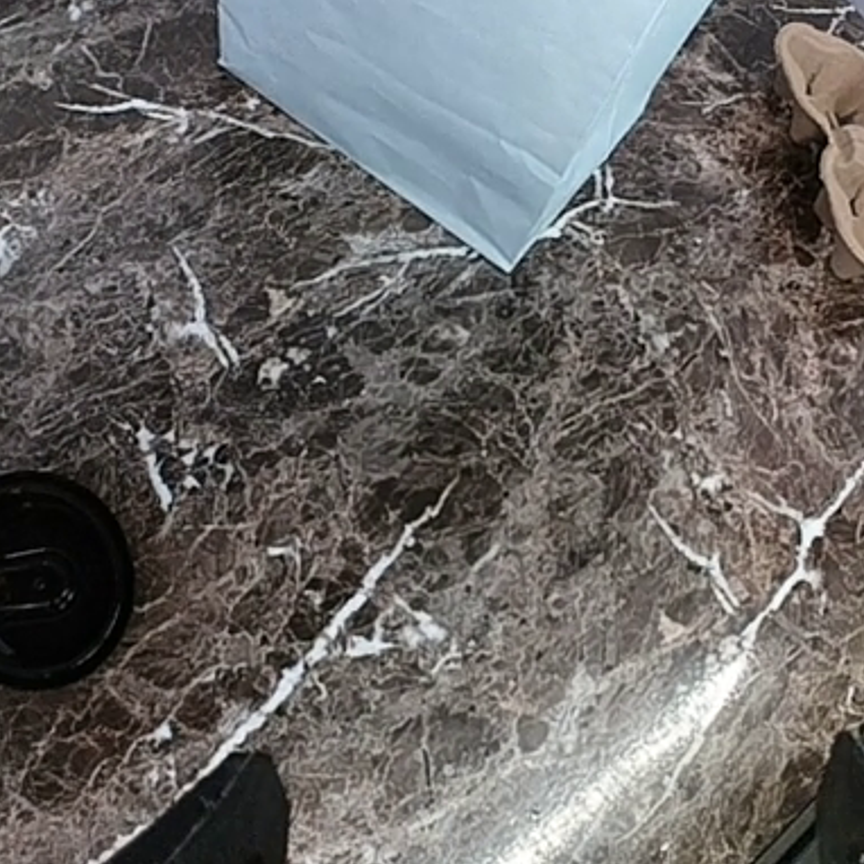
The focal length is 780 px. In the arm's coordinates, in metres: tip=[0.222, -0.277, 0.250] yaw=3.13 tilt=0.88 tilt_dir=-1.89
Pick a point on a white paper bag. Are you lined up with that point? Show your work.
White paper bag: at (469, 7)
Where the gripper would land if it went straight down: (361, 724)
Gap right in the picture ≈ 0.006 m
Gap up in the picture ≈ 0.254 m
Picture right, in the arm's axes = (cos(yaw), sin(yaw)) = (cos(3.13), sin(3.13)) = (-1.000, 0.012)
Picture up, in the arm's axes = (-sin(yaw), cos(yaw)) = (-0.012, -1.000)
Move = gap right * picture right + gap up * picture up = 0.006 * (-1.000, 0.012) + 0.254 * (-0.012, -1.000) = (-0.009, -0.254) m
Goal = tip + move = (0.222, -0.277) + (-0.009, -0.254) = (0.213, -0.531) m
Length of the move = sqrt((-0.009)^2 + (-0.254)^2) = 0.254 m
Lined up (within 0.02 m)? 0.254 >= 0.02, so no
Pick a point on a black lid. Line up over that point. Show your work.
Black lid: at (30, 555)
Where the gripper would land if it went straight down: (361, 724)
Gap right in the picture ≈ -0.147 m
Gap up in the picture ≈ 0.057 m
Picture right, in the arm's axes = (cos(yaw), sin(yaw)) = (cos(3.13), sin(3.13)) = (-1.000, 0.012)
Picture up, in the arm's axes = (-sin(yaw), cos(yaw)) = (-0.012, -1.000)
Move = gap right * picture right + gap up * picture up = -0.147 * (-1.000, 0.012) + 0.057 * (-0.012, -1.000) = (0.146, -0.059) m
Goal = tip + move = (0.222, -0.277) + (0.146, -0.059) = (0.368, -0.336) m
Length of the move = sqrt(0.146^2 + (-0.059)^2) = 0.157 m
Already lined up (within 0.02 m)? 0.157 >= 0.02, so no
